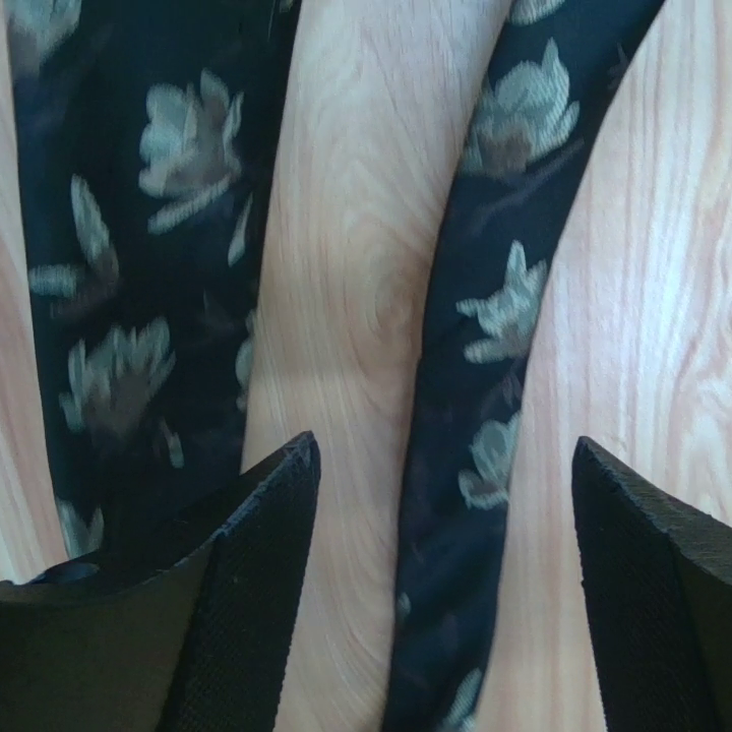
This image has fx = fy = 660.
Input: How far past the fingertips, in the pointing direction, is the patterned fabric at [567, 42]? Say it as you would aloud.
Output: Three inches
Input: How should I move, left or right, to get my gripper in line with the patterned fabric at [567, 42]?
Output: Right
